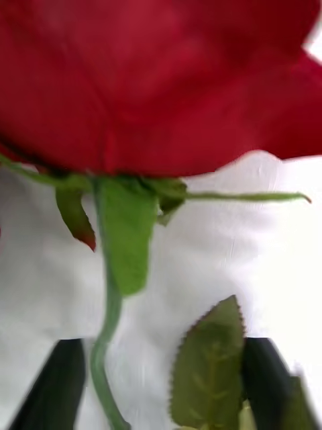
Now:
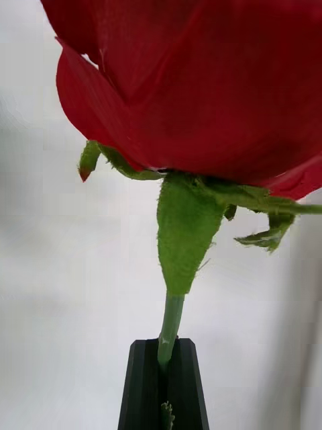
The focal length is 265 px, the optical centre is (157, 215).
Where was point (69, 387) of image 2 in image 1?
out of view
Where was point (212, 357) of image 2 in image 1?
out of view
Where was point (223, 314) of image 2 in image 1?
out of view
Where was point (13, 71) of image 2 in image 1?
out of view
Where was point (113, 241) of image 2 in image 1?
out of view
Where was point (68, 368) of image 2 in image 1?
out of view
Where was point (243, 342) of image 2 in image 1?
out of view
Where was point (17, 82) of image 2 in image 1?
out of view
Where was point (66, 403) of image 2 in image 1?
out of view
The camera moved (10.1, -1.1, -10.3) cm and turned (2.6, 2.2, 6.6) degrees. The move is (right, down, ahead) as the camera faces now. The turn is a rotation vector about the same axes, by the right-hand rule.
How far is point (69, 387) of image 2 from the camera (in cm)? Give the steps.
Same point in image 1: out of view, so can't triangulate
Estimated depth ~ 21.8 cm
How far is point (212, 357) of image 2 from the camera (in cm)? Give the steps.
Same point in image 1: out of view, so can't triangulate
Estimated depth ~ 22.3 cm
